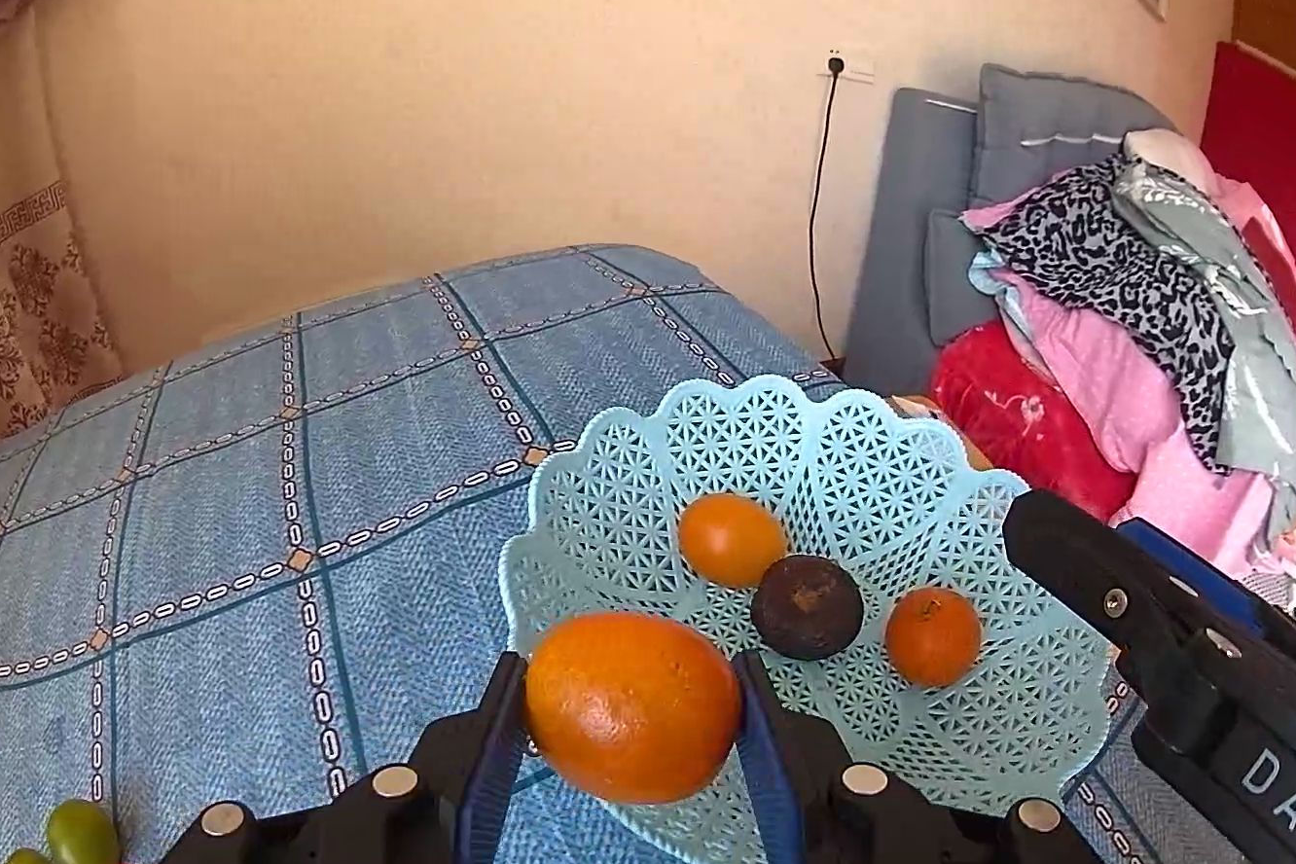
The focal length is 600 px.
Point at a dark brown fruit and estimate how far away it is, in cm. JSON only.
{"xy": [806, 606], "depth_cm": 20.6}
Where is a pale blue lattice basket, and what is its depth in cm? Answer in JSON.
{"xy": [1005, 747], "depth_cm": 16.5}
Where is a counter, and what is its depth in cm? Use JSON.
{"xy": [246, 553], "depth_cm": 25.1}
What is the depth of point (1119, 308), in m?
0.809
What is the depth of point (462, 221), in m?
0.963
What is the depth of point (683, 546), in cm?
23.5
